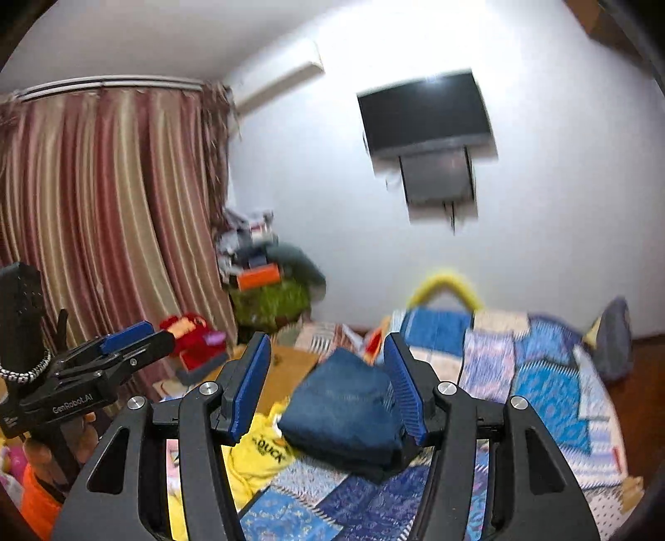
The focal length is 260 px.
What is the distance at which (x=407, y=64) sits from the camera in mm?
1116

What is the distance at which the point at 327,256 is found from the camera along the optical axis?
182.3 cm

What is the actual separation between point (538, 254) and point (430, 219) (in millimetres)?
691

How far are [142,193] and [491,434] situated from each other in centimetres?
192.0

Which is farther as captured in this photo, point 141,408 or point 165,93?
point 165,93

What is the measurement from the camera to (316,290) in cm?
194.6

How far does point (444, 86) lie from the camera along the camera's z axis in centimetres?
102.1

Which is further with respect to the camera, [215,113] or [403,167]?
[215,113]

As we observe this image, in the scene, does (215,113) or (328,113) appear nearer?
(328,113)

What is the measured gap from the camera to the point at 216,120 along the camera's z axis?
1.795 m

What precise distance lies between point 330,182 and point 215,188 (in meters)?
0.980

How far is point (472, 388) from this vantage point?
1.716 ft

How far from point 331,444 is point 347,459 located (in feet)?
0.182

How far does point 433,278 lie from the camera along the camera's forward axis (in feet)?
4.733

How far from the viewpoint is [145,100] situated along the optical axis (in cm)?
126.0

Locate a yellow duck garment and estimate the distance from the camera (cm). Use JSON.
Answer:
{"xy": [260, 451], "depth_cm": 42.1}

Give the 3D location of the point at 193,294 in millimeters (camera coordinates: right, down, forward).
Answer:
(-917, 130, 1617)

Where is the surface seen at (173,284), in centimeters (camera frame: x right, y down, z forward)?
(-105.2, 5.8, 155.2)
